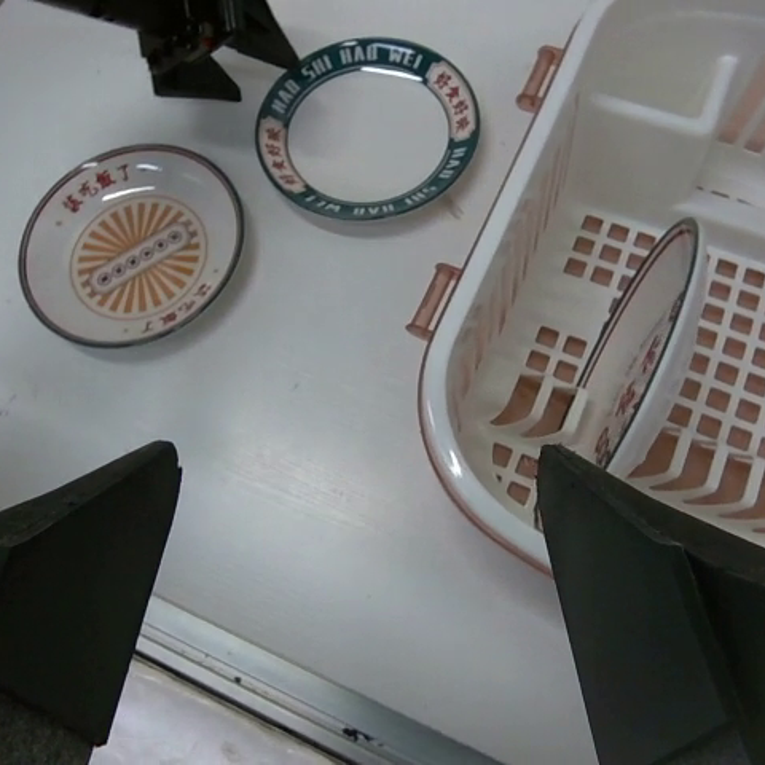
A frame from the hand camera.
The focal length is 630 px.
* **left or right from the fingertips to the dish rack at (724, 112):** Right
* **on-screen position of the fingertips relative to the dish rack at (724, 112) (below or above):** Below
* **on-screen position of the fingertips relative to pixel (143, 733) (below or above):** Above
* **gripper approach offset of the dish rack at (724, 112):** 337mm
